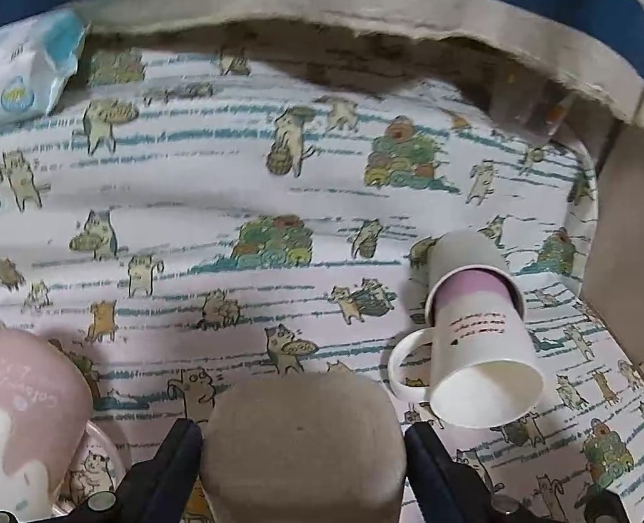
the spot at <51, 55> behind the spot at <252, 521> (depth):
99 mm
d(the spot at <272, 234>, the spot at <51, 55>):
235 mm
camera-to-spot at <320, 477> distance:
83 mm
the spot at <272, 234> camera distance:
336 mm
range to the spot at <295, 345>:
283 mm
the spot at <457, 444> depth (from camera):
237 mm
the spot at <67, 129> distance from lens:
207 mm
